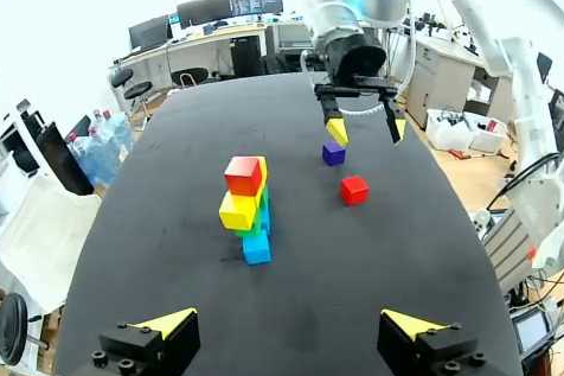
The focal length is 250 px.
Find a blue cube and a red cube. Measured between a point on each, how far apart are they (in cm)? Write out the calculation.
Blue cube: at (256, 247), depth ≈ 29.6 cm
Red cube: at (243, 174), depth ≈ 24.5 cm
Offset across the image ≈ 7.8 cm
Depth offset = 29.6 - 24.5 = 5.1 cm
Total distance = sqrt(offset across the image^2 + depth offset^2) = sqrt(7.8^2 + 5.1^2) = 9.3 cm
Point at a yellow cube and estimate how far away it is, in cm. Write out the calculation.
Location: (237, 210)
Edges: (233, 229), (240, 196)
Span in pixels = sqrt((240 - 233)^2 + (229 - 196)^2) = 34 px
True span ≈ 3.6 cm
Distance from the camera = focal length * true span / span in pixels = 250 * 3.6 / 34 = 26.5 cm
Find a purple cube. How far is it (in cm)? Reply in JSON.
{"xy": [332, 151], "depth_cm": 40.1}
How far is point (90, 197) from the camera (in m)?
0.862
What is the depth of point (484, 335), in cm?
22.3
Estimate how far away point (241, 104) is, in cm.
59.9
